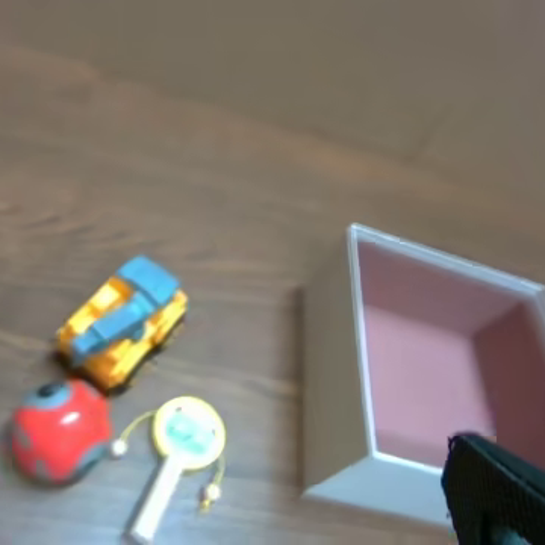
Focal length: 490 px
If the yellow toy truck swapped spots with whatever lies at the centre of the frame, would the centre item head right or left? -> left
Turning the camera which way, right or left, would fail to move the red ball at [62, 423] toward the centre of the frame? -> right
